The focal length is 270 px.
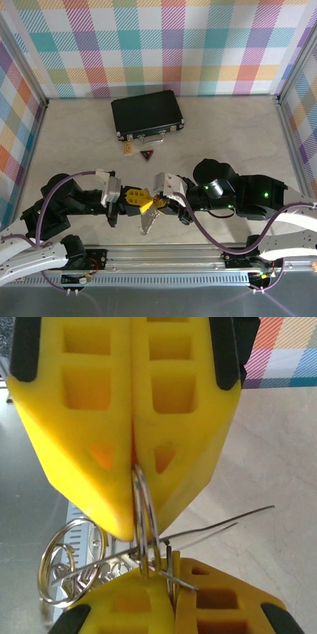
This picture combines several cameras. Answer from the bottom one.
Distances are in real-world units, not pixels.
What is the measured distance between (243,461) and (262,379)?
325mm

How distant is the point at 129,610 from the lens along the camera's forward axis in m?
0.072

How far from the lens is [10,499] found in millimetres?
500

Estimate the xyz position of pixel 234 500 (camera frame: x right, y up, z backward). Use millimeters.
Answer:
(142, -47, -497)

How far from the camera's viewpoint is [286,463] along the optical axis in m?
0.546

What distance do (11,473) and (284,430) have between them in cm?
58.9

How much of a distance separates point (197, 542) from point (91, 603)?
1.324 feet

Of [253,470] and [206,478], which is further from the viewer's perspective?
[253,470]

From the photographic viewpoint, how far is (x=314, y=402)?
0.658m

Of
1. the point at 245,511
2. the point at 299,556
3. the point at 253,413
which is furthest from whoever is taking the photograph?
the point at 253,413

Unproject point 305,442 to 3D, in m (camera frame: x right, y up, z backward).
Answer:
(0.328, 0.075, -0.580)

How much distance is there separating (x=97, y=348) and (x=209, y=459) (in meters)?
0.037

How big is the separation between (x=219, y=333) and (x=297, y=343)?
738 mm

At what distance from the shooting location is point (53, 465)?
2.44 inches

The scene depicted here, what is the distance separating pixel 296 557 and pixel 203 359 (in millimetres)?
463

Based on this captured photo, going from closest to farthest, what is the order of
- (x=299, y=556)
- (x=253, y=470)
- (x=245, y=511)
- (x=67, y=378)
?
(x=67, y=378), (x=299, y=556), (x=245, y=511), (x=253, y=470)

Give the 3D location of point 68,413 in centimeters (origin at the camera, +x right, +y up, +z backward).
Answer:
(-1.8, 1.2, -5.4)

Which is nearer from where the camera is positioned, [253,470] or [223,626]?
[223,626]

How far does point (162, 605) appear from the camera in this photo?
0.064m

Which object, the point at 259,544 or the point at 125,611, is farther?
the point at 259,544

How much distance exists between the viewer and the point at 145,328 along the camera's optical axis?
0.062 metres

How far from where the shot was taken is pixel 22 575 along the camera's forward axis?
16.67 inches

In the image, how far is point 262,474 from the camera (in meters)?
0.531
